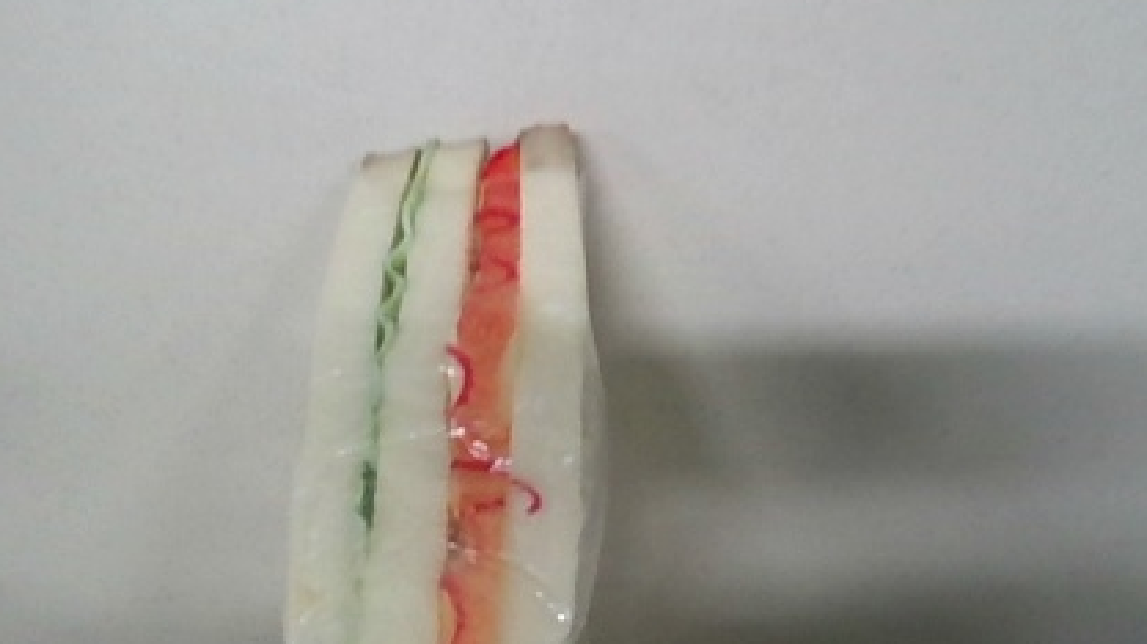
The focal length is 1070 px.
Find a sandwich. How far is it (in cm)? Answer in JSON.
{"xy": [435, 546], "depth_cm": 16.5}
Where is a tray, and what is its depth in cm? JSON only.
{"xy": [1049, 53], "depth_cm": 22.2}
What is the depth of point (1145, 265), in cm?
23.0
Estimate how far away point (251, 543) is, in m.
0.251
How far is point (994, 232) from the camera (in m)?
0.229
